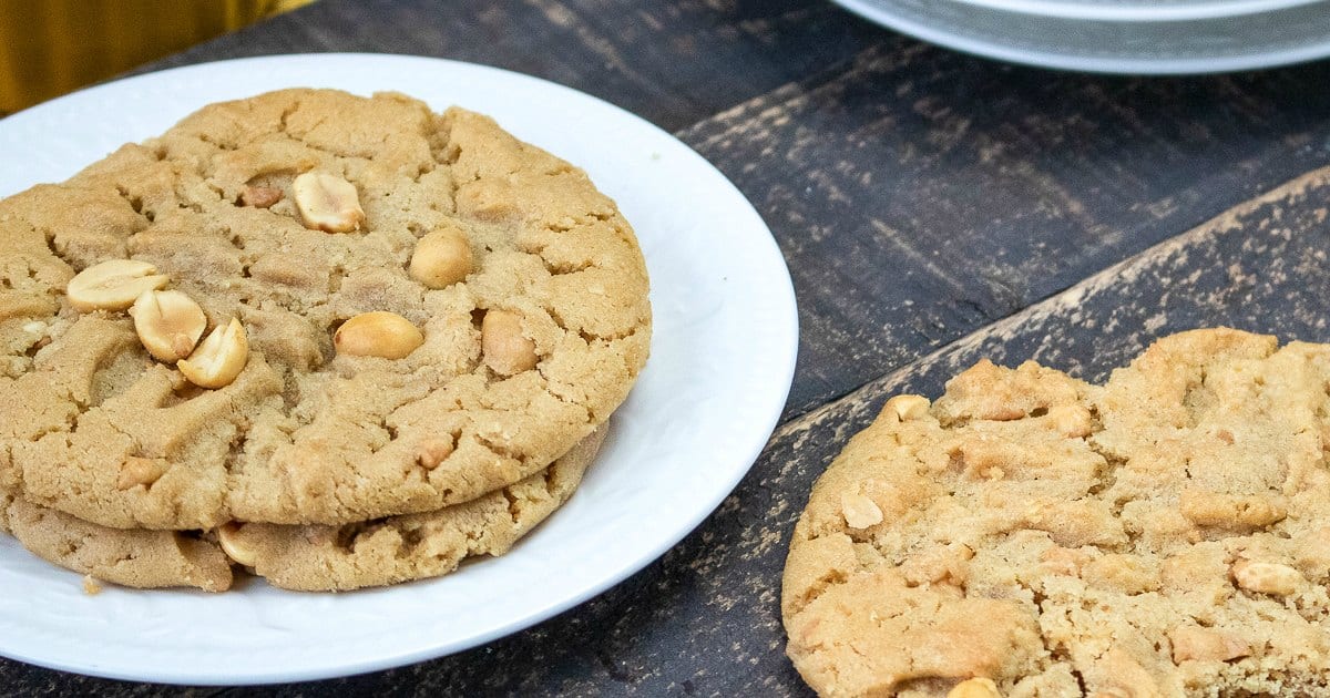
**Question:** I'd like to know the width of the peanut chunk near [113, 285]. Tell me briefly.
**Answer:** I'd estimate 0.007m.

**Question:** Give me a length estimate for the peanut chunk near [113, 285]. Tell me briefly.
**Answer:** Roughly 0.015m at its longest.

